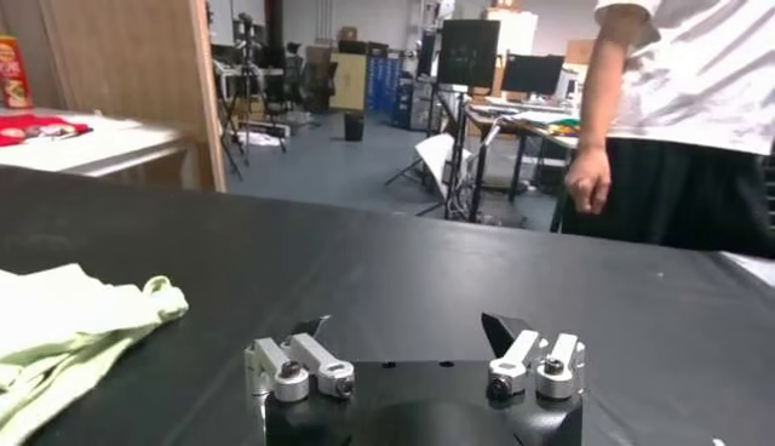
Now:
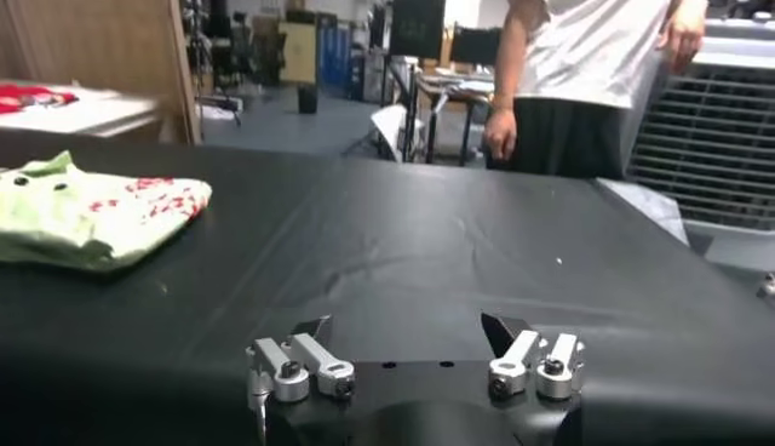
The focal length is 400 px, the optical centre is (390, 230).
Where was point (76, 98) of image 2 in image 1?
[90, 129]
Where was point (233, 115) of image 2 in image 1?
[279, 142]
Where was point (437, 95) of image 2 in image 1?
[488, 125]
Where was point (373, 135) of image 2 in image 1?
[418, 165]
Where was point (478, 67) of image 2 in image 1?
[533, 95]
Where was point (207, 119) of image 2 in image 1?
[253, 145]
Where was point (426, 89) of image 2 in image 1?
[476, 119]
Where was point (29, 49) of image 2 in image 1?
[68, 78]
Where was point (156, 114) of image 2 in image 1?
[179, 145]
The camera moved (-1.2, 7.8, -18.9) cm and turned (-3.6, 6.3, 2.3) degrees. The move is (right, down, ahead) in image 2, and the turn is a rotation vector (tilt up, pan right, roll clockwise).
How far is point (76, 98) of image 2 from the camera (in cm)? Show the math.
Match in image 1: (90, 129)
Lens distortion: small
Corrected for the turn = (90, 129) rotated by (3.6, -6.3, -2.3) degrees = (3, 105)
Shift in x = 3 - 76 = -73 px
Pixels from centre = 3 - 390 = -387 px
Depth = (focal length * move right - pixels from centre * move ahead) / shift = (400 * (-1.2) - (-387) * (-18.9)) / (-73) = (-480 - 7314.3) / (-73) = -7794.3 / (-73) = 106.8 cm
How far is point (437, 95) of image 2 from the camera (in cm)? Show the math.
Match in image 1: (488, 125)
Lens distortion: small
Corrected for the turn = (488, 125) rotated by (3.6, -6.3, -2.3) degrees = (439, 97)
Shift in x = 439 - 437 = 2 px, too small to triangulate
Estimated depth ≈ 229.9 cm
